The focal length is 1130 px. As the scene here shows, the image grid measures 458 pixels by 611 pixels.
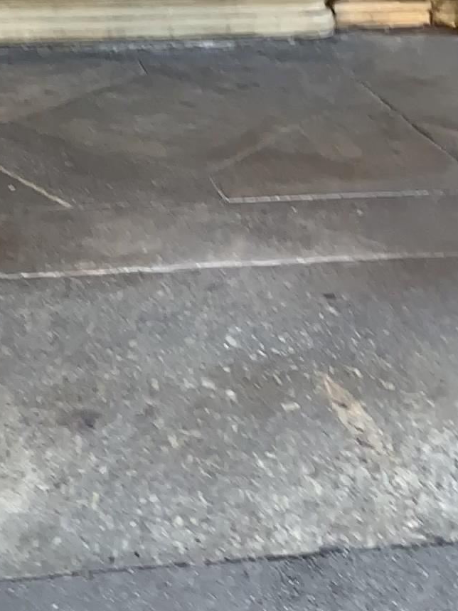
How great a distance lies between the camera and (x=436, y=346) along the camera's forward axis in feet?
10.3

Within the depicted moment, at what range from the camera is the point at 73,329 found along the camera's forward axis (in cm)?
309

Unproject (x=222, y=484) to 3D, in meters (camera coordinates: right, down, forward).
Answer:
(-0.02, 0.39, 2.55)

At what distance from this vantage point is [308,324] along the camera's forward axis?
3.20m

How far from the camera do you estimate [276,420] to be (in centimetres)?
278

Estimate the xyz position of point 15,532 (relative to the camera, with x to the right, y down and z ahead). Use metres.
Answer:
(-0.44, 0.47, 2.35)

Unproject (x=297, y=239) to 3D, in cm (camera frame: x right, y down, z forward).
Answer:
(22, -22, 369)

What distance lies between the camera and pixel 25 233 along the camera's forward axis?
142 inches

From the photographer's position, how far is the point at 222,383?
9.53 ft

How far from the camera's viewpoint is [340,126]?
481 cm

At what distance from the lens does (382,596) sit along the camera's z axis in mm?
2268

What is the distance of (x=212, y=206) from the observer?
3887 millimetres
